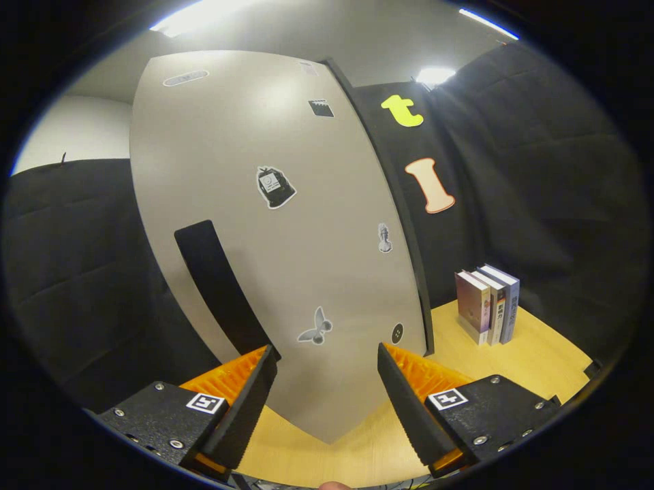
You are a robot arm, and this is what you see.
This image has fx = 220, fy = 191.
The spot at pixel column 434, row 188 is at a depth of 35.9 inches.
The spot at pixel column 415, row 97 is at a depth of 34.4 inches.
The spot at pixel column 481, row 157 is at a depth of 30.5 inches.
